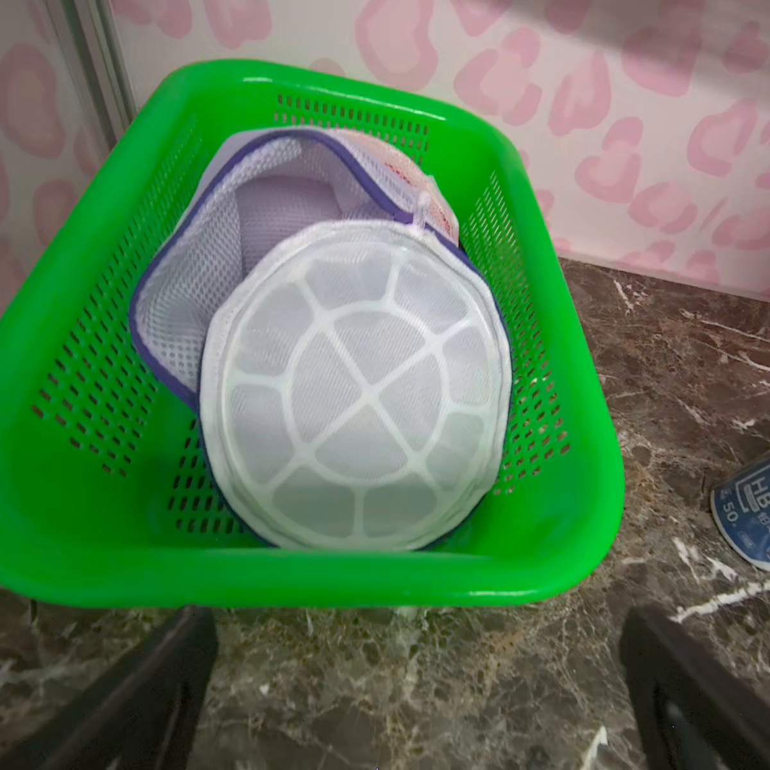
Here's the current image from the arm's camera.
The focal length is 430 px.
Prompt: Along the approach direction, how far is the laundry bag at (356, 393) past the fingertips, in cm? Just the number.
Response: 14.4

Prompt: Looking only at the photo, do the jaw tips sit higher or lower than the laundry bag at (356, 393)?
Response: lower

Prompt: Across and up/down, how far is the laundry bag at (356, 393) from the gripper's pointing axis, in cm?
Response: left by 3.3 and down by 2.1

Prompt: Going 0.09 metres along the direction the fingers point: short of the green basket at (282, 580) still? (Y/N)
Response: N

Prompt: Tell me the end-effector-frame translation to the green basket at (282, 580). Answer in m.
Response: left by 0.045, down by 0.033 and forward by 0.040

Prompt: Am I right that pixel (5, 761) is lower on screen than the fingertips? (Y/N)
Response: Y

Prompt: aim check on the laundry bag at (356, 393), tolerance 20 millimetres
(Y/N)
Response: N

